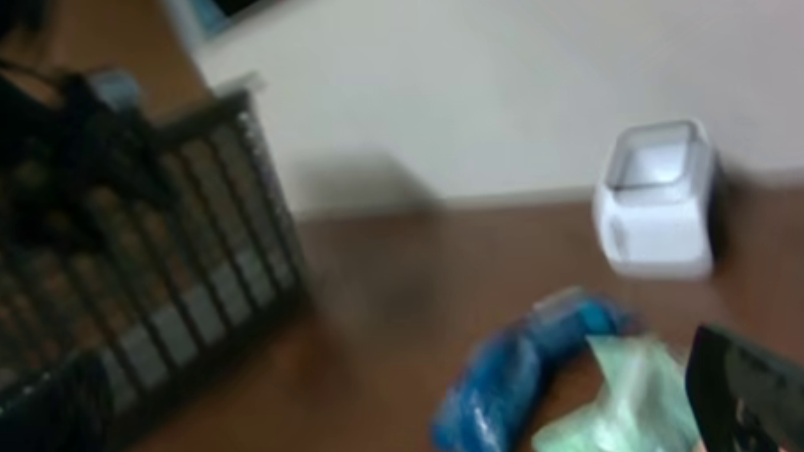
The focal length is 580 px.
Question: If the blue packet at <489, 401> got shoved toward the pale green packet at <615, 449>, would it move to the right from the camera's view?
Answer: yes

Question: Suppose a light puff of air blows the blue packet at <489, 401> slightly toward the camera's left. Do the blue packet at <489, 401> and the pale green packet at <615, 449> end up further apart or closer together?
Answer: further apart

